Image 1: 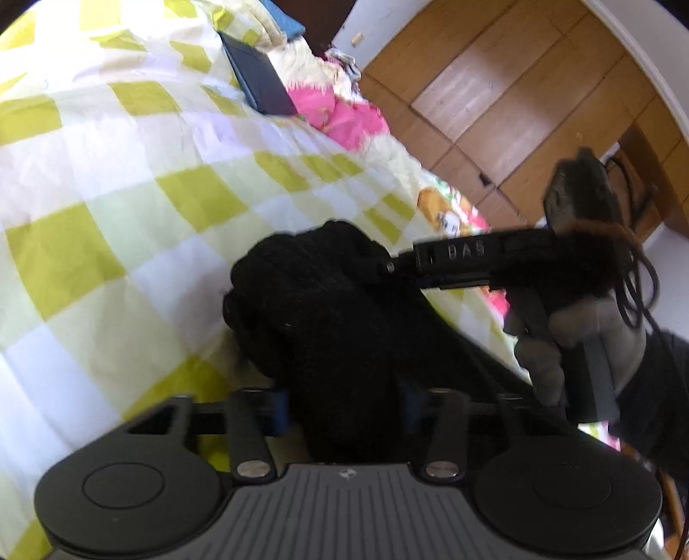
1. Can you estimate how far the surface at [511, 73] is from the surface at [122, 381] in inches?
97.0 inches
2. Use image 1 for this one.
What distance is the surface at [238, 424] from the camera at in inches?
3.0 inches
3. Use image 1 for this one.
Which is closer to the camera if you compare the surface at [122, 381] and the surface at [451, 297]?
the surface at [122, 381]
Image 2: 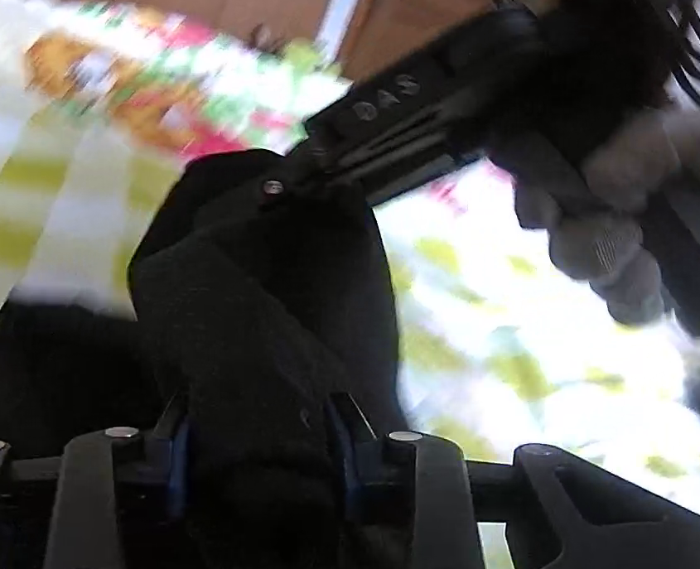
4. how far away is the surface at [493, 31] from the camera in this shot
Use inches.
7.2 inches
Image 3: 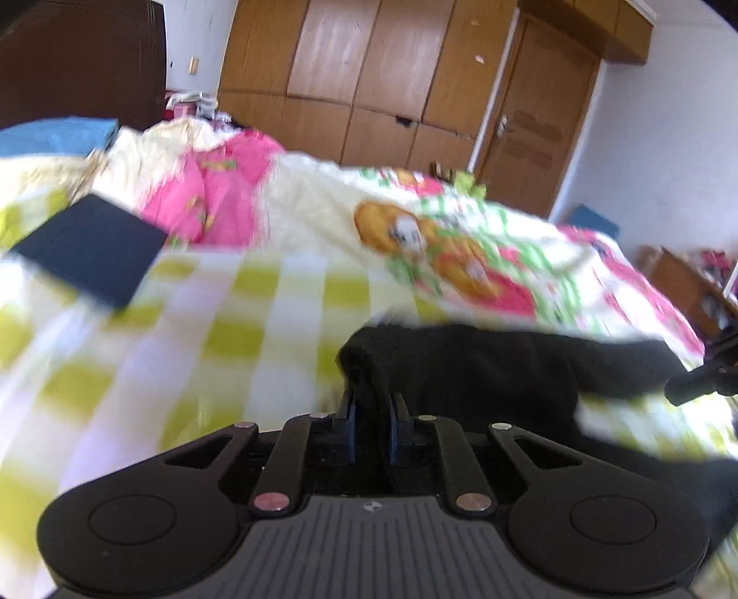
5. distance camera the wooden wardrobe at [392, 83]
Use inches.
66.1 inches
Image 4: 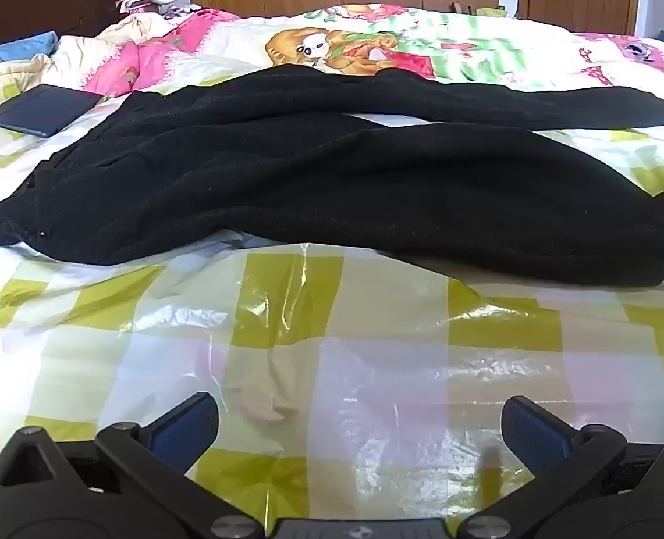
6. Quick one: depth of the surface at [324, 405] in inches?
6.8 inches
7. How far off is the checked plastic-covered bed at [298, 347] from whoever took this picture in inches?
7.7 inches
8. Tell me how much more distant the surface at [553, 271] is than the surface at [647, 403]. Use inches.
3.2 inches
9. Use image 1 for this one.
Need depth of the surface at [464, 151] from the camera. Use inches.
75.9 inches
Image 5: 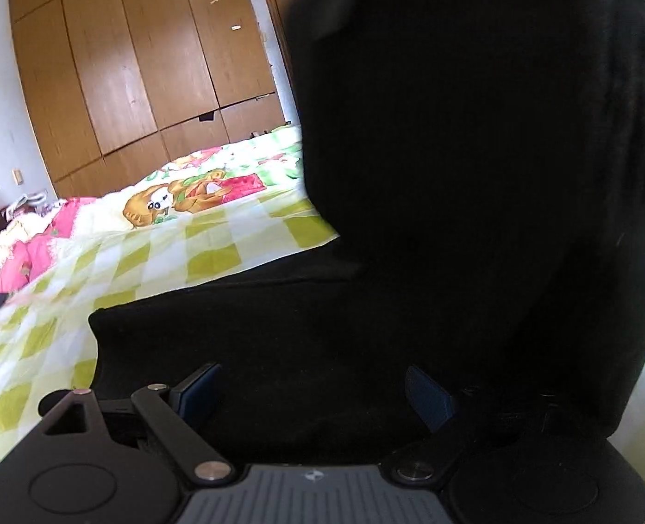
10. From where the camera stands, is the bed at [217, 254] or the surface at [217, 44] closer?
the bed at [217, 254]
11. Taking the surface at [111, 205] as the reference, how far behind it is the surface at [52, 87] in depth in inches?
30.3 inches
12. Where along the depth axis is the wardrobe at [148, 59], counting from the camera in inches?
68.5 inches
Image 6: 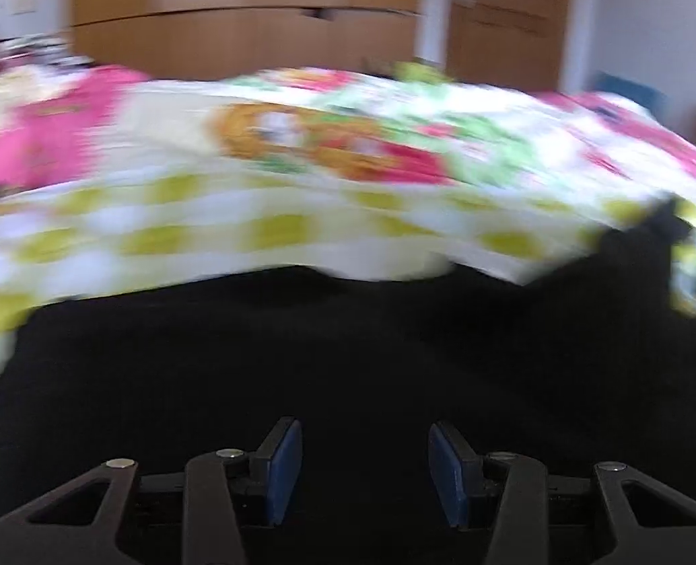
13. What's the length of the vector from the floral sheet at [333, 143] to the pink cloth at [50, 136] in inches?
17.0 inches
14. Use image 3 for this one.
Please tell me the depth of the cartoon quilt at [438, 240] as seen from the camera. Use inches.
24.7 inches
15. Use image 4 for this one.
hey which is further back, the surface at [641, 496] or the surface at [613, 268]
the surface at [613, 268]
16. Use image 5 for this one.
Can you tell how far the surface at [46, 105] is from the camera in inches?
61.5 inches
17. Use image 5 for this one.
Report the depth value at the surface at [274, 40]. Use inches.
96.5 inches
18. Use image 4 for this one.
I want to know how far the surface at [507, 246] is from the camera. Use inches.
9.5 inches
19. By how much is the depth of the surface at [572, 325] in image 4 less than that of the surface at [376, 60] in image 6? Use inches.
77.9 inches
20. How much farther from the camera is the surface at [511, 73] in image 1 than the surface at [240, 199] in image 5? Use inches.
39.3 inches
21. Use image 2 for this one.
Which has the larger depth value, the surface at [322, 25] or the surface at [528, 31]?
the surface at [322, 25]
